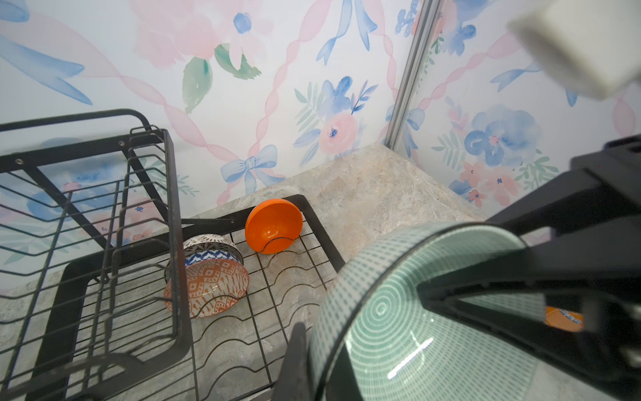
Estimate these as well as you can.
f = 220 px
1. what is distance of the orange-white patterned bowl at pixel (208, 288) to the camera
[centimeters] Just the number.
38.4
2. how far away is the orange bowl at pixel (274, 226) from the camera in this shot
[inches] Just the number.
17.4
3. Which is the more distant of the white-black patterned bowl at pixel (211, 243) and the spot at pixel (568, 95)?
spot at pixel (568, 95)
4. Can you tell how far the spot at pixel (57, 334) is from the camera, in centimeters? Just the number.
29.3
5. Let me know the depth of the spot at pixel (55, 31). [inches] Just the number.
10.9
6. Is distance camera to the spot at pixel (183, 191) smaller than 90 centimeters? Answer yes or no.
Yes.
